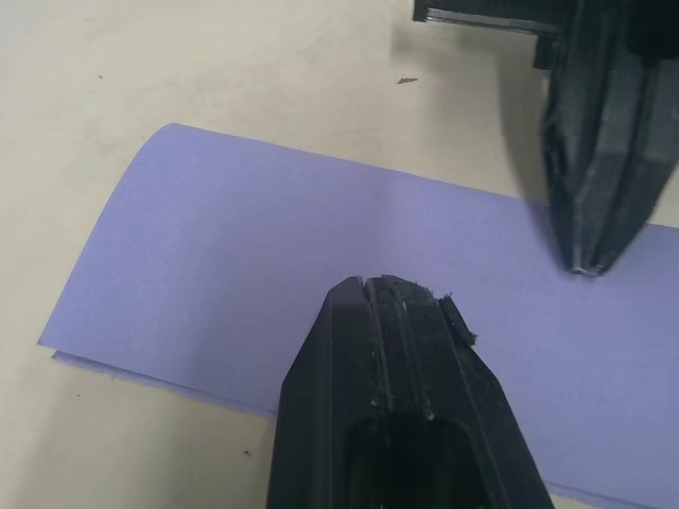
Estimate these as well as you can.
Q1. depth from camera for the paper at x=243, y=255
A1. about 104 mm

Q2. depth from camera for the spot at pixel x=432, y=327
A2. about 69 mm

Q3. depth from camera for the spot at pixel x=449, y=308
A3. about 76 mm

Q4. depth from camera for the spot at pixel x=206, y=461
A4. about 85 mm

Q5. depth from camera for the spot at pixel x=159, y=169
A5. about 121 mm

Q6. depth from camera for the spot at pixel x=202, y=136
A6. about 129 mm

